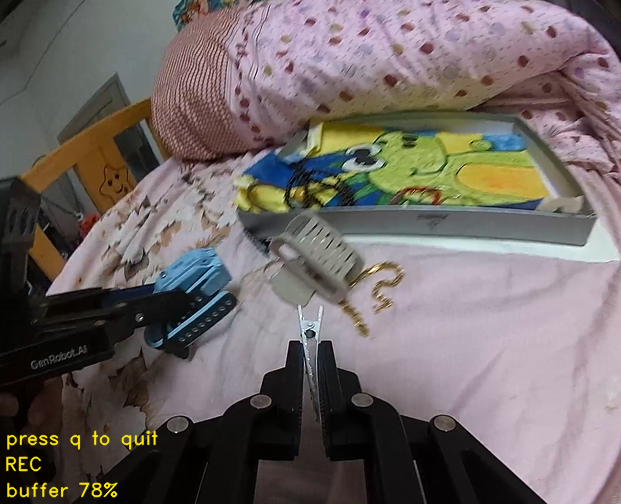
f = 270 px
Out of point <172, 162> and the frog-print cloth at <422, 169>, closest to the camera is the frog-print cloth at <422, 169>.
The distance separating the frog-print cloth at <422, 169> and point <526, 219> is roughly 15 cm.
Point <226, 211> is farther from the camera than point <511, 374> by 23 cm.
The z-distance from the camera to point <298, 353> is 11 cm.
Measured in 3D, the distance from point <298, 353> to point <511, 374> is 12 cm.
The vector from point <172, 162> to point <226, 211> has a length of 33 cm.
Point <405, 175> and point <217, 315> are 24 cm apart.
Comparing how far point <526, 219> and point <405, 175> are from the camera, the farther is point <405, 175>.
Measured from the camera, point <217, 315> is 18 cm away.
